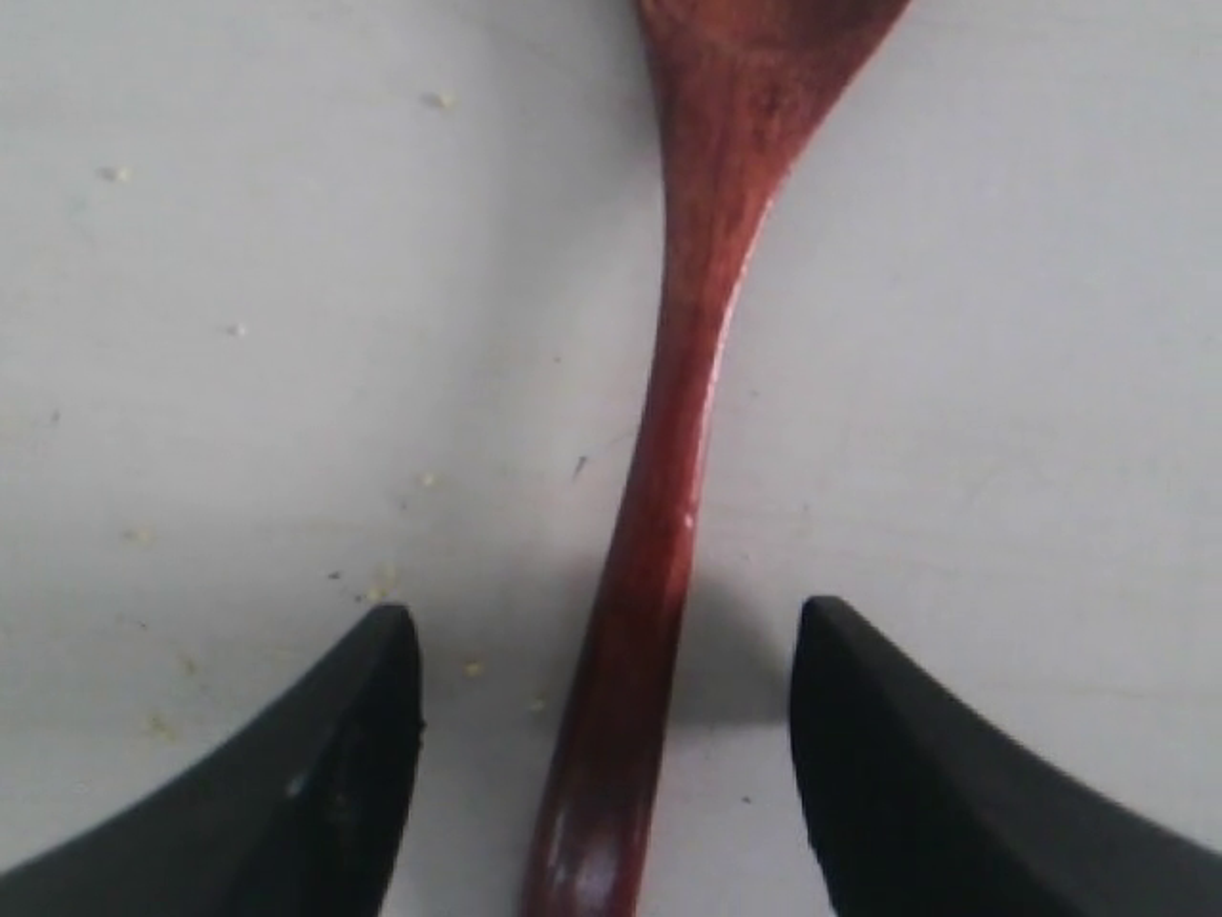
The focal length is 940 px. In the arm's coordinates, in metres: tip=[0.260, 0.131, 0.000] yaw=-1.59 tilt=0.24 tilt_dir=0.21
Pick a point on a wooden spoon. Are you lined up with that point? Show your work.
Wooden spoon: at (749, 71)
Where the gripper would land: (603, 669)
Gap right in the image ≈ 0.016 m
Gap up in the image ≈ 0.073 m
Image right, in the arm's axes = (cos(yaw), sin(yaw)) = (cos(-1.59), sin(-1.59)) = (-0.019, -1.000)
Image up, in the arm's axes = (-sin(yaw), cos(yaw)) = (1.000, -0.019)
Move = gap right × image right + gap up × image up = 0.016 × (-0.019, -1.000) + 0.073 × (1.000, -0.019) = (0.073, -0.017) m
Goal = tip + move = (0.260, 0.131) + (0.073, -0.017) = (0.333, 0.114) m
Distance to move = √(0.073² + (-0.017)²) = 0.075 m
Lined up (within 0.02 m)? 0.075 ≥ 0.02, so no
